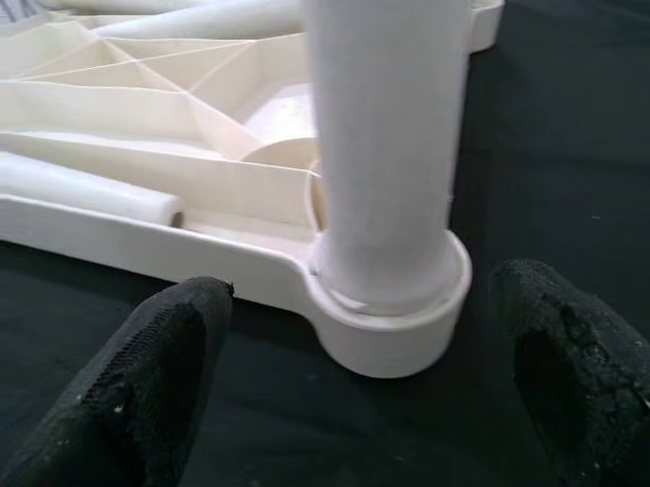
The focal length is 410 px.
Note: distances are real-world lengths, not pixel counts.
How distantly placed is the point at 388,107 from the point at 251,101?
218 millimetres

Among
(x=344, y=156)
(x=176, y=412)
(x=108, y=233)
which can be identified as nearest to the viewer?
(x=176, y=412)

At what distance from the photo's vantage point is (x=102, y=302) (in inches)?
6.66

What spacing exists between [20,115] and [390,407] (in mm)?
297

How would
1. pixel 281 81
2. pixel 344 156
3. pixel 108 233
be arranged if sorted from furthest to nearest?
pixel 281 81 > pixel 108 233 > pixel 344 156

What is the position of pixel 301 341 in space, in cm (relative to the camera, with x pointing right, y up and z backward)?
(-1.0, -3.7, -14.9)

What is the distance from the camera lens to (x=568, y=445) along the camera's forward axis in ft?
0.222

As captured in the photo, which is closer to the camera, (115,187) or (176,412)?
(176,412)

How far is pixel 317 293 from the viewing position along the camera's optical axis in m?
0.127

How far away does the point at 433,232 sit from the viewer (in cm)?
11.1

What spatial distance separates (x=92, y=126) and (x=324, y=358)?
22.3 centimetres

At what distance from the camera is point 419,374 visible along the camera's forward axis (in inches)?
5.33

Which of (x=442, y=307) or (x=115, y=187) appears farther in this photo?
(x=115, y=187)

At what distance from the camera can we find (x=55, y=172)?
205mm

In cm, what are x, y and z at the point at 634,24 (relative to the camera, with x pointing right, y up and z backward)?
(25.8, 18.1, -34.6)

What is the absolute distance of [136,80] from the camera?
0.287 m

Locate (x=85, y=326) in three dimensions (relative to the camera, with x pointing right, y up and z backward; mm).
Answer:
(-96, -35, -162)

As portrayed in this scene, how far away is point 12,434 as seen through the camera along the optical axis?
0.440 feet

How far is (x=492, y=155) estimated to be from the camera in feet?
0.748

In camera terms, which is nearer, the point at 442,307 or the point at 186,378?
the point at 186,378

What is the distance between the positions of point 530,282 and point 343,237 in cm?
5.0

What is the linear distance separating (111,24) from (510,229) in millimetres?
350

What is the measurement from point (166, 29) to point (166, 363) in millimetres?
335
